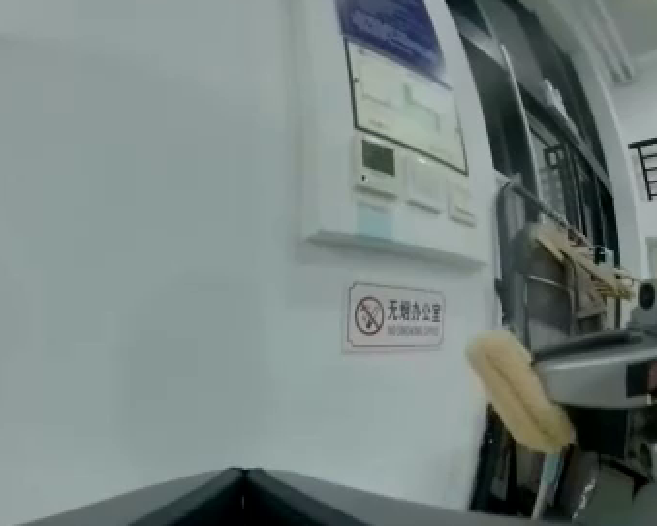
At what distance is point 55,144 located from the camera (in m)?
0.281

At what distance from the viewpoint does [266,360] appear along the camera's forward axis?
404 millimetres

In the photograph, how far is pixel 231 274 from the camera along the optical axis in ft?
1.289

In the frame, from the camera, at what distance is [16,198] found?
243 millimetres

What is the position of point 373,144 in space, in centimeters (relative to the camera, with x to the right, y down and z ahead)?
(7.9, -19.6, 50.7)

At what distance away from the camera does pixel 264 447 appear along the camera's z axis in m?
0.381

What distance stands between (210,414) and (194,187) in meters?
0.324

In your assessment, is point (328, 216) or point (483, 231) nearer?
point (328, 216)

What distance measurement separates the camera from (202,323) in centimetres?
36.1

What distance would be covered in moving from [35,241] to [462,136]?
2.668 ft

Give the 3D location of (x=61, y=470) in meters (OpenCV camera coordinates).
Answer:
(-0.338, 0.268, 0.212)

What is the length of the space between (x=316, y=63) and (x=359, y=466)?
708mm

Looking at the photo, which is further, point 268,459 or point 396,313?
point 396,313

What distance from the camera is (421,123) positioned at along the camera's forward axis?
591 mm

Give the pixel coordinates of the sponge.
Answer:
(522, 391)

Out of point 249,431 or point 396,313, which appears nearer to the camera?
point 249,431

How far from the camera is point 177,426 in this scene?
317 mm

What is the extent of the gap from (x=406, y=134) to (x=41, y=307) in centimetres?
64.6
